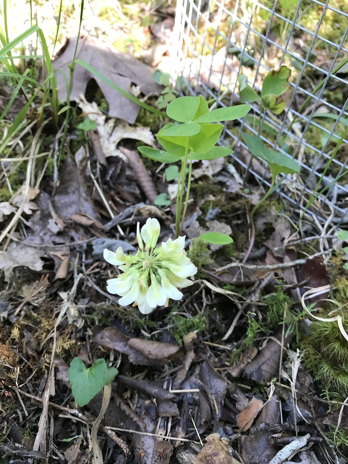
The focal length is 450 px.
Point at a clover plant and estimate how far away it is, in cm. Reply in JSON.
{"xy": [191, 140], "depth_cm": 23.2}
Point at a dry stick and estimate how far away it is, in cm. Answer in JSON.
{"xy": [272, 266], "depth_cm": 26.7}
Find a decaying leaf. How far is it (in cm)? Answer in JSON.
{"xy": [110, 70], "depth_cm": 34.1}
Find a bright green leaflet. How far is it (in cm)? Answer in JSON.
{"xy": [271, 156], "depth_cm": 25.7}
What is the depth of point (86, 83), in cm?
33.1
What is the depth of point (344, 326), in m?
0.238
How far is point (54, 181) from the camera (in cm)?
30.4
